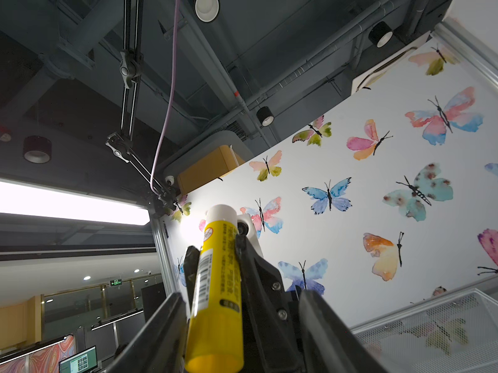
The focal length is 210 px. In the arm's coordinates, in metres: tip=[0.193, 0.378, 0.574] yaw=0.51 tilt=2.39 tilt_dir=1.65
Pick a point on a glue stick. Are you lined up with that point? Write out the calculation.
Glue stick: at (214, 338)
Spot straight below the gripper: (245, 324)
Gap right in the picture ≈ -0.013 m
Gap up in the picture ≈ -0.007 m
Picture right, in the arm's axes = (cos(yaw), sin(yaw)) = (cos(0.51), sin(0.51)) = (0.873, 0.488)
Picture up, in the arm's axes = (-sin(yaw), cos(yaw)) = (-0.488, 0.873)
Move = gap right × picture right + gap up × picture up = -0.013 × (0.873, 0.488) + (-0.007) × (-0.488, 0.873) = (-0.008, -0.012) m
Target = tip + move = (0.193, 0.378) + (-0.008, -0.012) = (0.185, 0.366) m
Length of the move = √((-0.008)² + (-0.012)²) = 0.014 m
Lined up (within 0.02 m)? 0.014 < 0.02, so yes
